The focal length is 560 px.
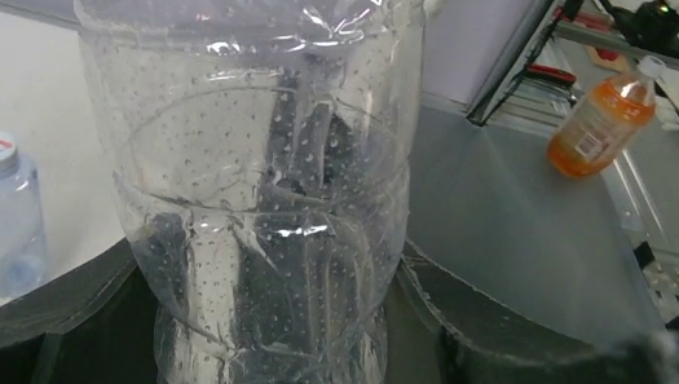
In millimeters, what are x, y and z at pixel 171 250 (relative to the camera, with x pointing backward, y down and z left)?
(-94, 10, 29)

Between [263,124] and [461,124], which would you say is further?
[461,124]

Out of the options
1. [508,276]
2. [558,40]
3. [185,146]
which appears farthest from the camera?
[558,40]

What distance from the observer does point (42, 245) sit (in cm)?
49.8

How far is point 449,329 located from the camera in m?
0.076

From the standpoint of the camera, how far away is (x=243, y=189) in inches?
3.62

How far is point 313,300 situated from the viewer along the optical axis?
99mm

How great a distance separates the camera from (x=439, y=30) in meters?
0.862

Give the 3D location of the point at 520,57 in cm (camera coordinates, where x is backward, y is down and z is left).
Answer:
(-85.9, -20.4, -27.2)

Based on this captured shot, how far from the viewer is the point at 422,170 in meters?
0.817

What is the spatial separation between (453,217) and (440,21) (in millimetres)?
305

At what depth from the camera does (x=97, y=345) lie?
0.261 ft

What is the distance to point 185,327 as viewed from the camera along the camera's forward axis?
0.098m

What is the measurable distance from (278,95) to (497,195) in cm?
77.7

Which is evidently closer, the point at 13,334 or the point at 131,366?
the point at 13,334

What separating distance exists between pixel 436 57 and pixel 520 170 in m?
0.219

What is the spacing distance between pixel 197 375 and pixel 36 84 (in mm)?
719

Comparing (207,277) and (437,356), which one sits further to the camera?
(207,277)

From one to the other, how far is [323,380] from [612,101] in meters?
0.844

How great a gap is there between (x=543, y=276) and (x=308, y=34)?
0.730 m

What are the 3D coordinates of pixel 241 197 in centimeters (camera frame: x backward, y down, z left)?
(-9.2, 0.1, 1.6)

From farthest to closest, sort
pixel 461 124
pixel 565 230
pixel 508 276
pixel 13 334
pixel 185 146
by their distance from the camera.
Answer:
pixel 461 124, pixel 565 230, pixel 508 276, pixel 185 146, pixel 13 334

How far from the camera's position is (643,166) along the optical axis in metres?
0.993
